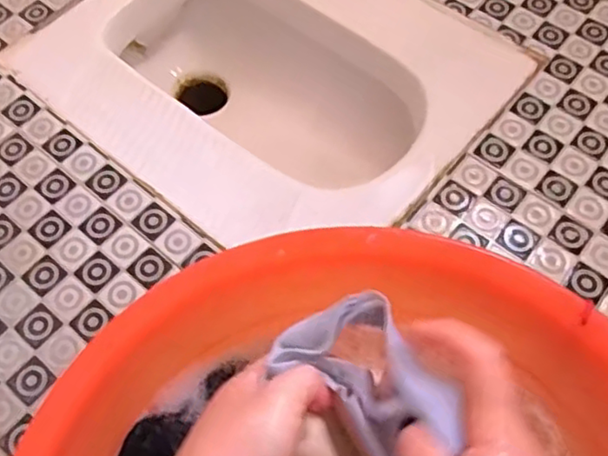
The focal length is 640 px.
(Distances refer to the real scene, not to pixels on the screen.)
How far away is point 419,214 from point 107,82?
38.3 cm

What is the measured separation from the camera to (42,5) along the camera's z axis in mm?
780

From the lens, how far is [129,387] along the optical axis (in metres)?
0.472

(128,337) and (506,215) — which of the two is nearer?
(128,337)

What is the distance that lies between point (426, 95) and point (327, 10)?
0.178 metres

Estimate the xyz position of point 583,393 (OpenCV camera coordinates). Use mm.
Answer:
(200, 119, 472)

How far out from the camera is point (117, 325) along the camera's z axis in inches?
17.92

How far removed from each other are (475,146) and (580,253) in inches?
5.98

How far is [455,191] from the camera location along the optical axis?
2.205 ft

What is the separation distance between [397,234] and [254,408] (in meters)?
0.219

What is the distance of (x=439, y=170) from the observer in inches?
26.92

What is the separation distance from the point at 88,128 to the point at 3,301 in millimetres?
213

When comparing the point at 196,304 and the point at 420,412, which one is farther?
the point at 196,304

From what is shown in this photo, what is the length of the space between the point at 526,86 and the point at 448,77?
8.6cm

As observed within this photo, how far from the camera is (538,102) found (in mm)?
712

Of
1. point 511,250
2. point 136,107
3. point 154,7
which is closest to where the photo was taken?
point 511,250

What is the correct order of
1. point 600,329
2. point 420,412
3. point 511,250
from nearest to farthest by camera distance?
point 420,412, point 600,329, point 511,250

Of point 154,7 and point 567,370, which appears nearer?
point 567,370

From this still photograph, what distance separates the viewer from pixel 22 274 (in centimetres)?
62.5

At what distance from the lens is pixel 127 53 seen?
869 mm

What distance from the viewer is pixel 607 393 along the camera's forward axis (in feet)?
1.496

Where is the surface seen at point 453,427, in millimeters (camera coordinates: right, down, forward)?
(71, 94, 309)

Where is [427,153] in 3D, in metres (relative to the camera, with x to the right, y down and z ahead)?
(0.133, -0.081, 0.693)
